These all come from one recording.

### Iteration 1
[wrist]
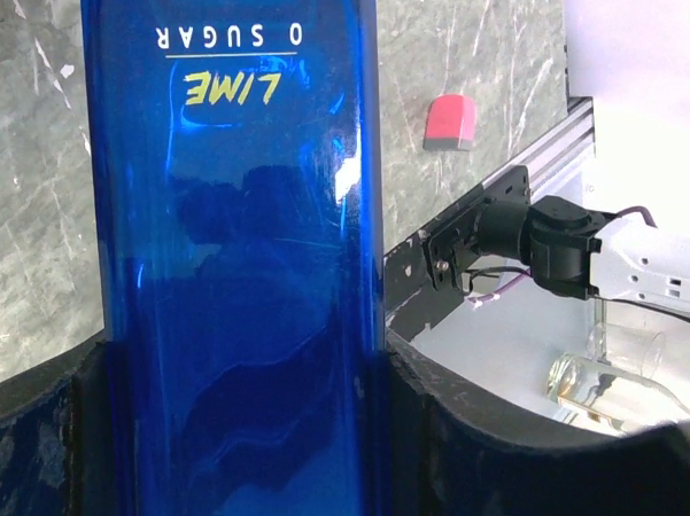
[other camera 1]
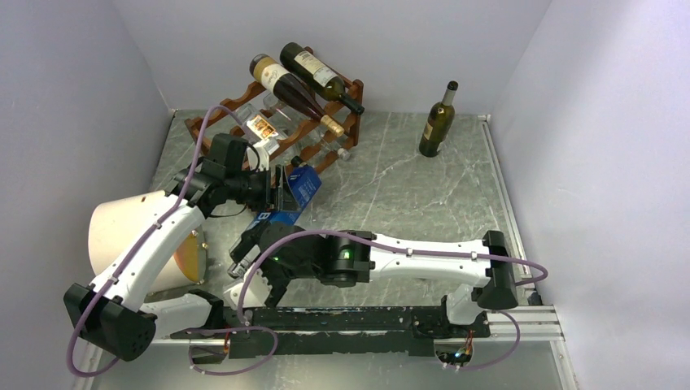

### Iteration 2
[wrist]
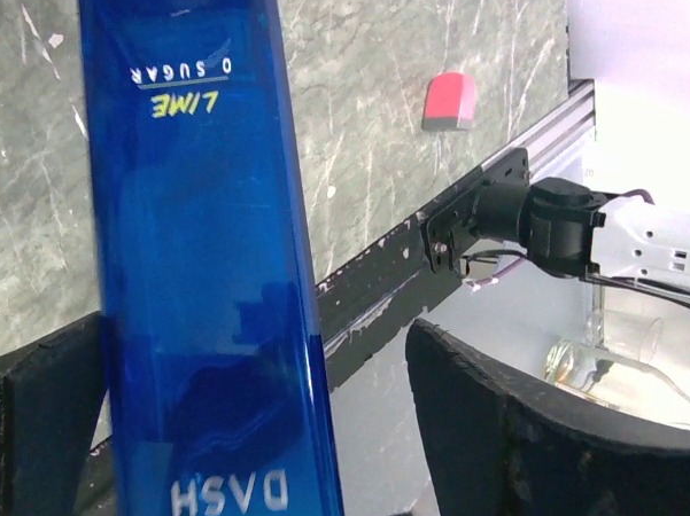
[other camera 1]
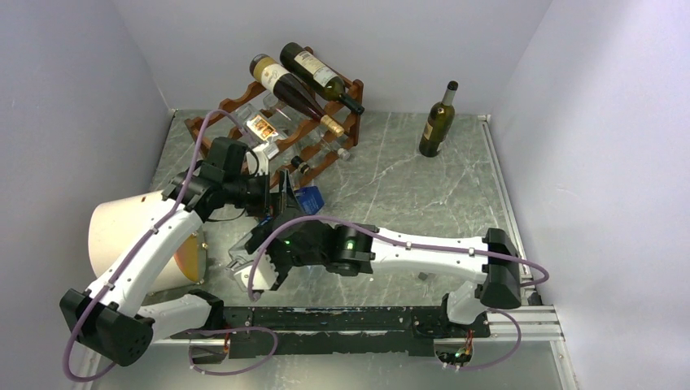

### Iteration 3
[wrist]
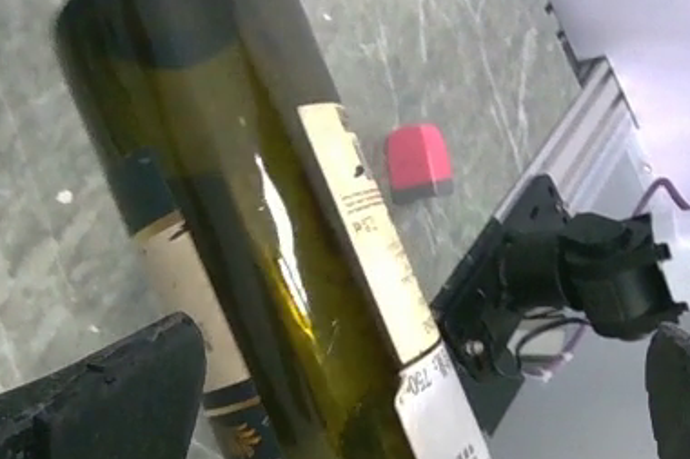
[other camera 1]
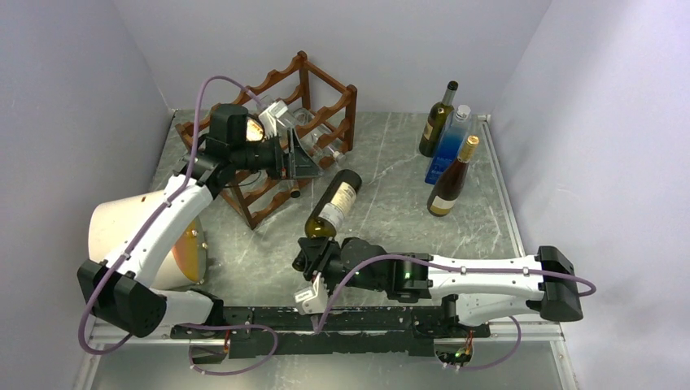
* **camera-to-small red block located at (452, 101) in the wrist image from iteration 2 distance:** 464mm
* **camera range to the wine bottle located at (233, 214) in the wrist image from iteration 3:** 208mm
